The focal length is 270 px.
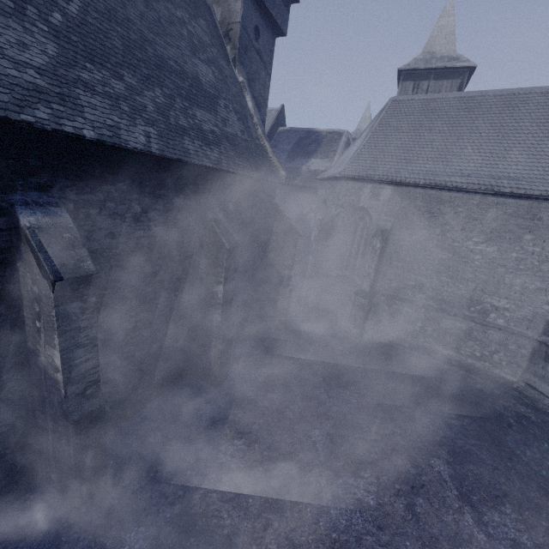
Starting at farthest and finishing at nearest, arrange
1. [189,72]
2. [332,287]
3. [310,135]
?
[310,135] > [332,287] > [189,72]

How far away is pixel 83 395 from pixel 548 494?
447 inches

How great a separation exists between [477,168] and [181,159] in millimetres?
11871

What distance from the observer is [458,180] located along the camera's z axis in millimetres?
11422

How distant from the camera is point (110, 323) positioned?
6309 millimetres

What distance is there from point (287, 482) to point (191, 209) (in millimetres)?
7357

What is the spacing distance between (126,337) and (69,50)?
5.98m

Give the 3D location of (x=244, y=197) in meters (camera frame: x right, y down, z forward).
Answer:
(-1.11, -2.79, 9.97)

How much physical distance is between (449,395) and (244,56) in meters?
16.0

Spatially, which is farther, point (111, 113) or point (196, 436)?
point (196, 436)

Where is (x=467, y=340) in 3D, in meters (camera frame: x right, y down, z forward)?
(8.43, 2.86, 11.96)

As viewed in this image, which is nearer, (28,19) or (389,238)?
(28,19)

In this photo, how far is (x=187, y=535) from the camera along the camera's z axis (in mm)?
5258

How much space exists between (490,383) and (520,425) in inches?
91.8

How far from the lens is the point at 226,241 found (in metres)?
7.84

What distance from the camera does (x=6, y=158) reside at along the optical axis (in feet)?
13.3

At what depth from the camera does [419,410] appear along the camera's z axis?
374 inches

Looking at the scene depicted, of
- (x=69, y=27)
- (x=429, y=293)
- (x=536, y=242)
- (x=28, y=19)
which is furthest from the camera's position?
(x=429, y=293)

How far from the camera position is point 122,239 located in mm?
6062

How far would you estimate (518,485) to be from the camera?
7266mm

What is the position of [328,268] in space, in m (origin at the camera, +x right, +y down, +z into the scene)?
(3.02, -0.31, 15.45)

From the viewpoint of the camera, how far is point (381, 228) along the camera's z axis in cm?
1291

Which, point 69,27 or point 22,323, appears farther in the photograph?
point 69,27
